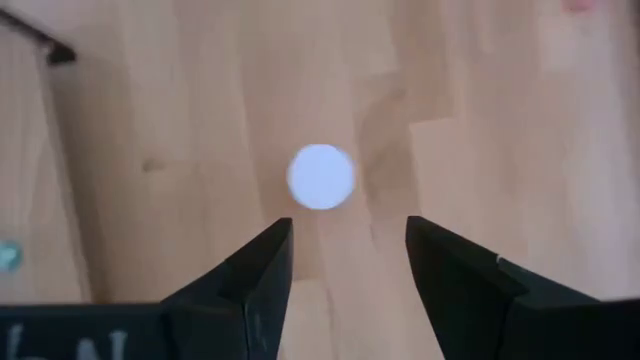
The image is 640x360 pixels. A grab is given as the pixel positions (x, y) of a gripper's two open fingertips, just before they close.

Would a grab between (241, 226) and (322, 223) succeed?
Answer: No

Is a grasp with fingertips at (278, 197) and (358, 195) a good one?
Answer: Yes

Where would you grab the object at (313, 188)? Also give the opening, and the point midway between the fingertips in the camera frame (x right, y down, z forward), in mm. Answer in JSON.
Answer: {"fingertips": [[314, 135], [322, 219]], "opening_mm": 65, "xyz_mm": [-2, -2, 249]}

